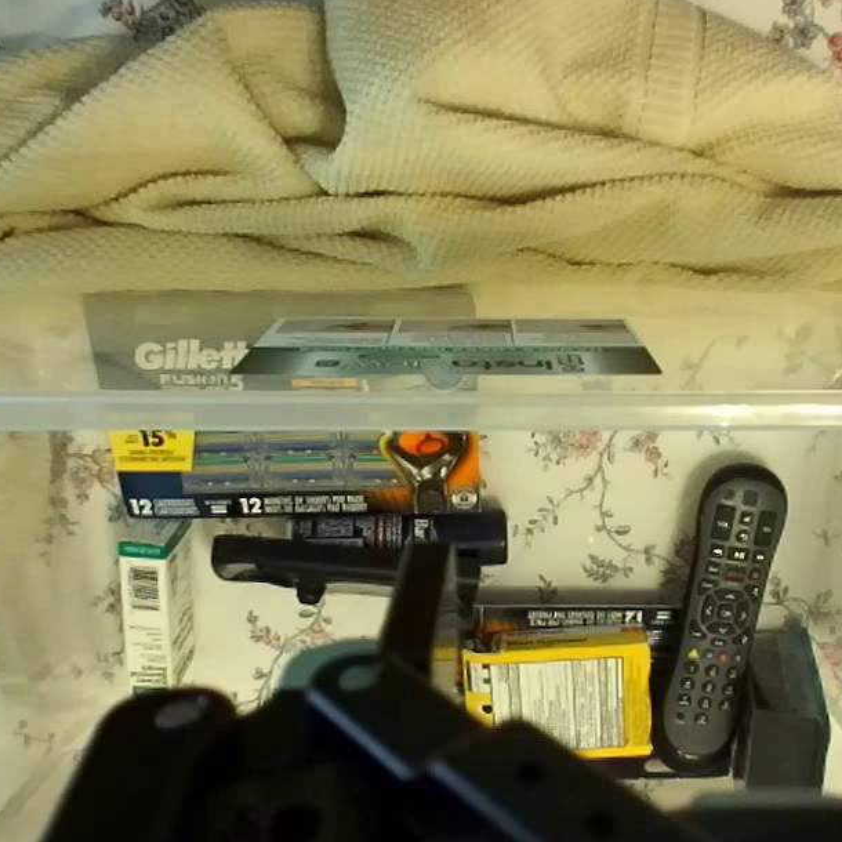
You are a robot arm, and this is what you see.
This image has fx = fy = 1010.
Operator: Estimate the distance that separates the black remote seen at column 723, row 610 and the white-green box seen at column 155, row 610.
Robot: 32.6 centimetres
Operator: Estimate the distance that separates the black box seen at column 786, row 723 and the yellow box seen at column 569, row 694.
Robot: 12.5 centimetres
Operator: At what distance from the camera does the black box seen at column 786, row 723 appear?
Robot: 55.9 centimetres
Operator: Estimate depth: the black remote.
Robot: 58.3 centimetres
